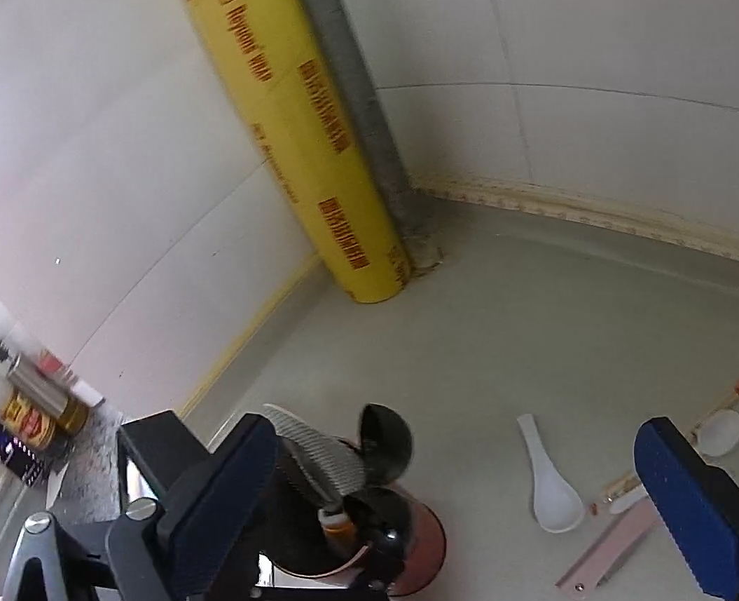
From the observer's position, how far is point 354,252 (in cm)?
46.1

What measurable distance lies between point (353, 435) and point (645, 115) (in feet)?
1.329

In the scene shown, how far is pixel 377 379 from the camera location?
0.441m

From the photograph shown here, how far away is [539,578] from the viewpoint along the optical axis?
0.832 ft

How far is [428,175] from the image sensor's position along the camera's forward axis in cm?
55.7

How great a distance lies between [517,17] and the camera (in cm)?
31.1

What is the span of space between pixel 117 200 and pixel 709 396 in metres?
0.558

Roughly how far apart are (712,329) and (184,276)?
52.6 cm

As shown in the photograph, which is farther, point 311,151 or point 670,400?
point 311,151

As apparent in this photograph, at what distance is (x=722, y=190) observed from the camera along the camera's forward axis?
0.286 m

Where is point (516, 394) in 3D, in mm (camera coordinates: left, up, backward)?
(-131, -86, -367)

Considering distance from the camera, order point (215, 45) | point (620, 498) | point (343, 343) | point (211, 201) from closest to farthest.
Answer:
point (620, 498) < point (215, 45) < point (211, 201) < point (343, 343)

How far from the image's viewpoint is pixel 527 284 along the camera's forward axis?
1.458 ft

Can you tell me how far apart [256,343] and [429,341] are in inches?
7.98

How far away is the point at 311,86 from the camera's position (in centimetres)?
34.5

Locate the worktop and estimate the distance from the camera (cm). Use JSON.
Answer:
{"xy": [585, 316], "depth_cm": 38.7}

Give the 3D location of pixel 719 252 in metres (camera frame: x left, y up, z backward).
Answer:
(-0.330, 0.045, -0.310)
